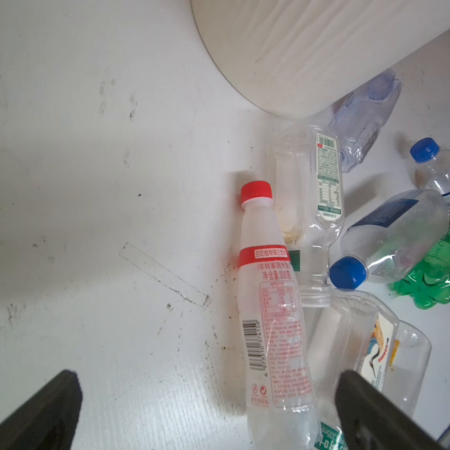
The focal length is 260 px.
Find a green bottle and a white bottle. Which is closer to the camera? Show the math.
Green bottle: at (429, 284), depth ≈ 31.2 cm
White bottle: at (282, 415), depth ≈ 18.7 cm
Depths: 18.7 < 31.2
Closer: white bottle
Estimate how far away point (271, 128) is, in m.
0.301
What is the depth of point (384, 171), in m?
0.384
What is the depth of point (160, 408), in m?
0.206
